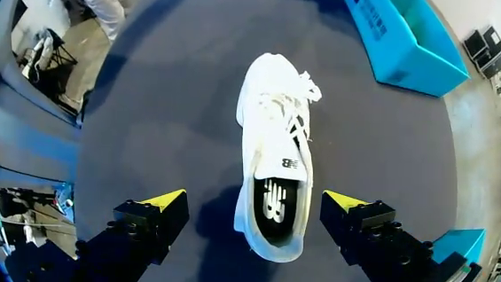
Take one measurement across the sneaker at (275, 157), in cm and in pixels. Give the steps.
True size: about 7.2 cm
Edges: (242, 155), (311, 161)
Size in pixels = sqrt((311 - 242)^2 + (161 - 155)^2) = 69 px
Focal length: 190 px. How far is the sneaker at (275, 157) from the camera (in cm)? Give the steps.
Distance = focal length * true size / size in pixels = 190 * 7.2 / 69 = 19.8 cm
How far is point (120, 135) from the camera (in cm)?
27.9
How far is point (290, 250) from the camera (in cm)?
15.9
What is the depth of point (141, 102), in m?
0.301
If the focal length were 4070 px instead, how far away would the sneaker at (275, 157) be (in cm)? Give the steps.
Distance = focal length * true size / size in pixels = 4070 * 7.2 / 69 = 424.7 cm
